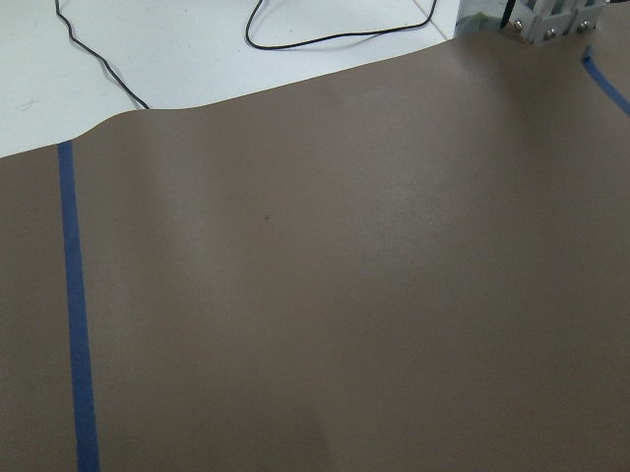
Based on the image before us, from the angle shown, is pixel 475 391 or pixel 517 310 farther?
pixel 517 310

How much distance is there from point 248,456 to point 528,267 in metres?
0.19

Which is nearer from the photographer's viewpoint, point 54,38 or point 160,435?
point 160,435

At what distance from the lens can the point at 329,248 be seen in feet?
0.92

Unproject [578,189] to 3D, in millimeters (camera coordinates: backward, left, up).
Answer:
(-297, -171, 32)

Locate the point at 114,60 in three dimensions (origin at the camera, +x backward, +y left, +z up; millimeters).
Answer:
(-551, 242, 215)

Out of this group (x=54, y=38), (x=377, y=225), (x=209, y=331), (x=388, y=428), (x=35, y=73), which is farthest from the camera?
(x=54, y=38)

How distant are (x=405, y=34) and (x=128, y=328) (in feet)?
1.59

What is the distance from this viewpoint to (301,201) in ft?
0.98

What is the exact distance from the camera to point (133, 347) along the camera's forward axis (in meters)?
0.25

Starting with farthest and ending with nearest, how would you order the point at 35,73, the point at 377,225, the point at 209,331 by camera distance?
the point at 35,73, the point at 377,225, the point at 209,331

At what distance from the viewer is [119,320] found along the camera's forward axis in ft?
0.85

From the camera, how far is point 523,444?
218 mm

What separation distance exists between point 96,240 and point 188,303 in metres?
0.08

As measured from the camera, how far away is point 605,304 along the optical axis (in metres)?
0.26

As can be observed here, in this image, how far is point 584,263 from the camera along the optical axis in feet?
0.88

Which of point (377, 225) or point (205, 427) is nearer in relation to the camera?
point (205, 427)

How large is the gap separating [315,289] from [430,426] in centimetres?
9.3

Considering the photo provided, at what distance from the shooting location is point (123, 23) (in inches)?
23.23

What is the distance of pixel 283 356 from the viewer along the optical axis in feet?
0.80

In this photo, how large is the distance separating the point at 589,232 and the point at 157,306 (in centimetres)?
26.2

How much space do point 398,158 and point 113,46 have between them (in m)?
0.43

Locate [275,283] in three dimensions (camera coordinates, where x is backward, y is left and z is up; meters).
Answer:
(-0.268, 0.024, -0.026)
